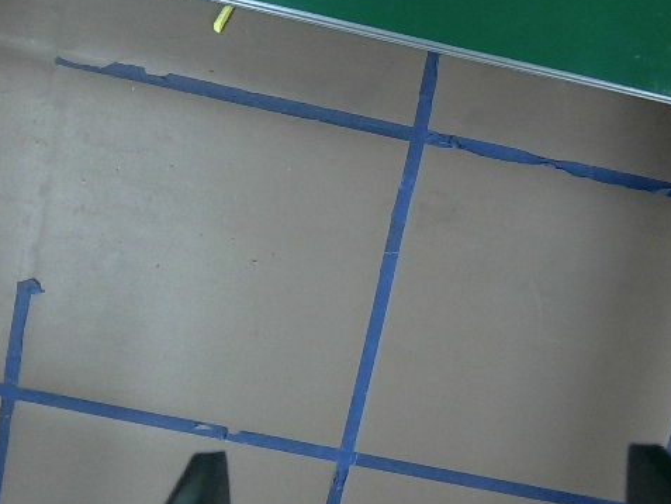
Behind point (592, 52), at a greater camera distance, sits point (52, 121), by 9.0 centimetres.
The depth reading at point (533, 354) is 47.3 centimetres.
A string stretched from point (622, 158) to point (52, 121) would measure 39.8 centimetres.
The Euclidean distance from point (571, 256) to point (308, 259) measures 18.9 centimetres.
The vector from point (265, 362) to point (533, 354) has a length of 19.7 centimetres.
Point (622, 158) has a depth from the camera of 44.7 centimetres.
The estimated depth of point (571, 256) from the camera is 46.0 centimetres.
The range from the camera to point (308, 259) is 46.7 centimetres.
